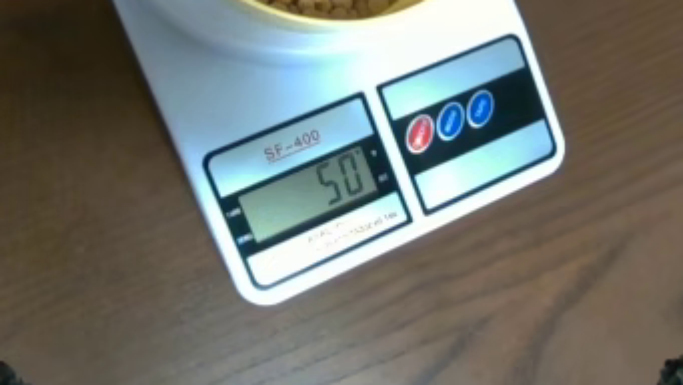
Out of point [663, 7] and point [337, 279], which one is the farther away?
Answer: point [663, 7]
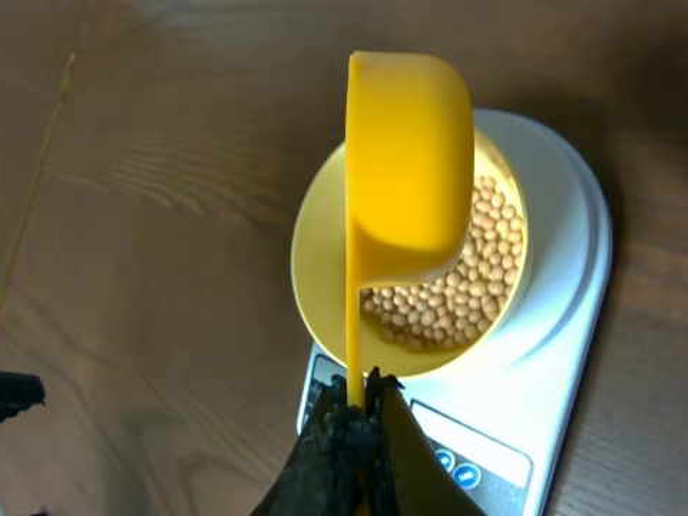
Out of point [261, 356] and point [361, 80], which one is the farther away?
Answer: point [261, 356]
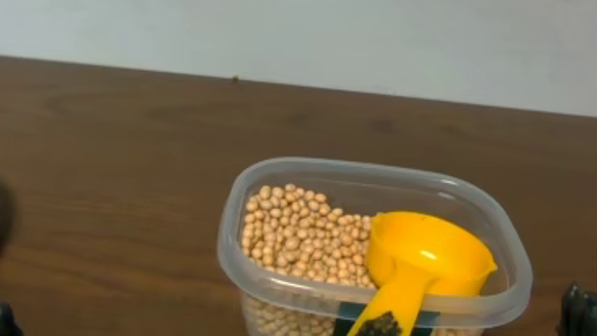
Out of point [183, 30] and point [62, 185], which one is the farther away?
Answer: point [183, 30]
